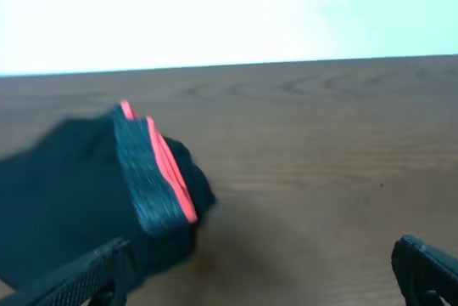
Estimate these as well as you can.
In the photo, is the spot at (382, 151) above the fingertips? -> Yes.
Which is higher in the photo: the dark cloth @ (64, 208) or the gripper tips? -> In the photo, the dark cloth @ (64, 208) appears higher than the gripper tips.
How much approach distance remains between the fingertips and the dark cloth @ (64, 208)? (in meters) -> 0.124 meters more.
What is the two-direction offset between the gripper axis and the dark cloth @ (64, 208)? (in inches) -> It's 7.0 inches left and 3.1 inches down.
